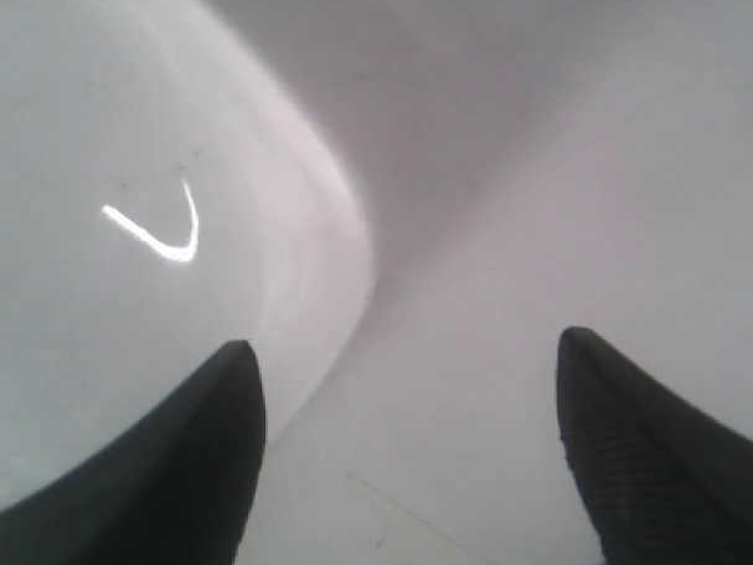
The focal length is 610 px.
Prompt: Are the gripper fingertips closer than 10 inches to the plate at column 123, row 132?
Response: yes

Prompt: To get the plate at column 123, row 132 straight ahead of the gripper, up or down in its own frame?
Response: up

